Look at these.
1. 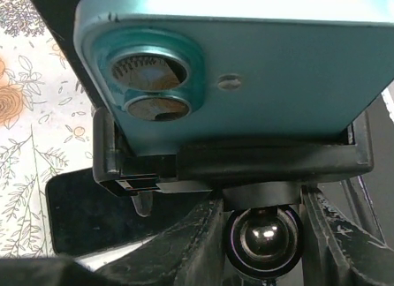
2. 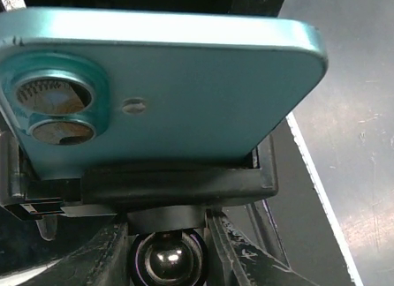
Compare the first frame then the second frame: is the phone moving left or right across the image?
Left.
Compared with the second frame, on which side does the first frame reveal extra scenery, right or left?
Left.
